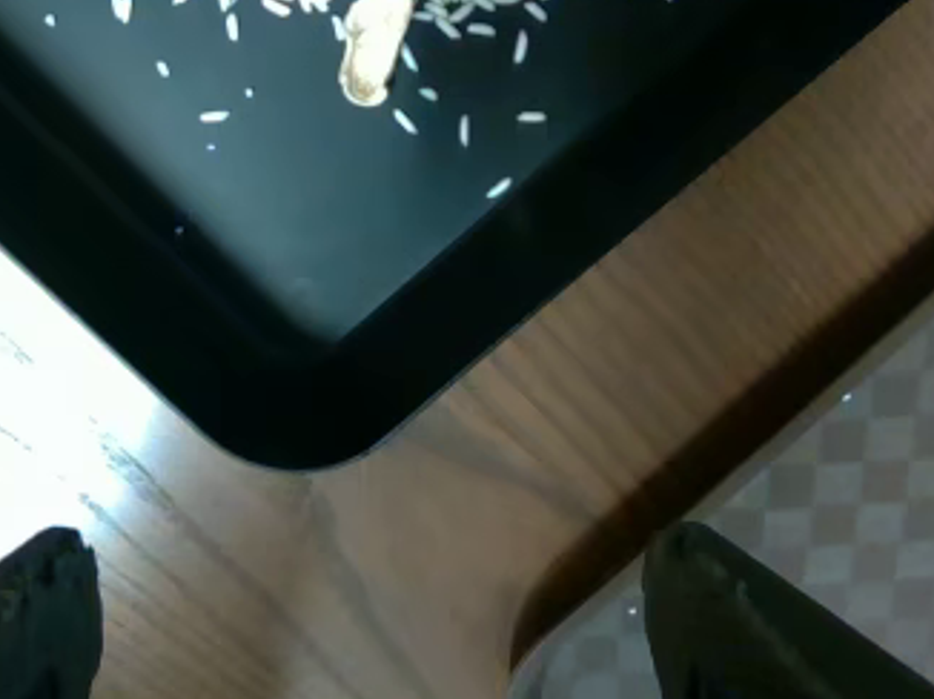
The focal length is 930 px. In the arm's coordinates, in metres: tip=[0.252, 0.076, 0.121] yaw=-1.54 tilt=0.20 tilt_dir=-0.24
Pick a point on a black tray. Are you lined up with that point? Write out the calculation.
Black tray: pixel (296, 267)
Where the gripper would land: (332, 244)
Error right in the picture: about -0.009 m
Error up in the picture: about -0.006 m
Picture right, in the arm's axes = (cos(yaw), sin(yaw)) = (cos(-1.54), sin(-1.54)) = (0.031, -1.000)
Picture up, in the arm's axes = (-sin(yaw), cos(yaw)) = (1.000, 0.031)
Move = error right * picture right + error up * picture up = -0.009 * (0.031, -1.000) + (-0.006) * (1.000, 0.031) = (-0.006, 0.009) m
New position = tip + move = (0.252, 0.076) + (-0.006, 0.009) = (0.246, 0.085) m
Distance to move = sqrt((-0.006)^2 + 0.009^2) = 0.011 m
Lined up (within 0.02 m)? 0.011 < 0.02, so yes
